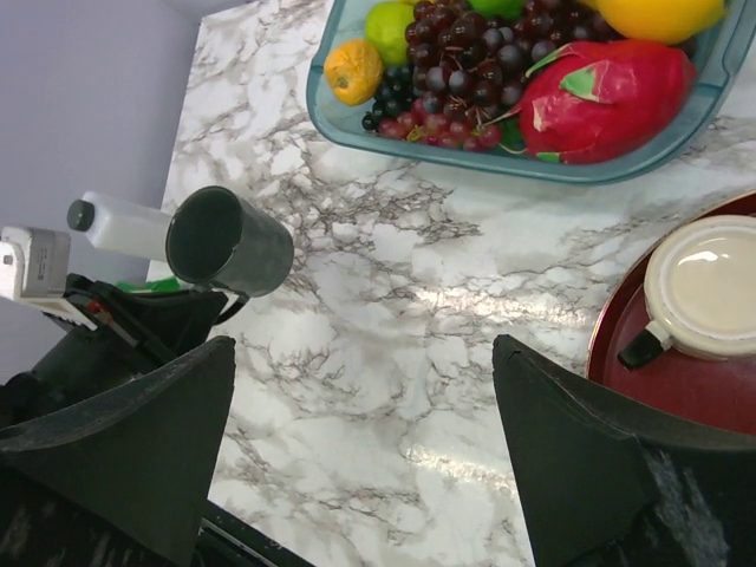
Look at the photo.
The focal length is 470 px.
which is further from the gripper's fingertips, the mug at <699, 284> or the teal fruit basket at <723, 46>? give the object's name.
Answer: teal fruit basket
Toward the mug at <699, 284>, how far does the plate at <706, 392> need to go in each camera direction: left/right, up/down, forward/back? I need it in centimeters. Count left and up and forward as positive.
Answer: (4.6, 7.9, -5.9)
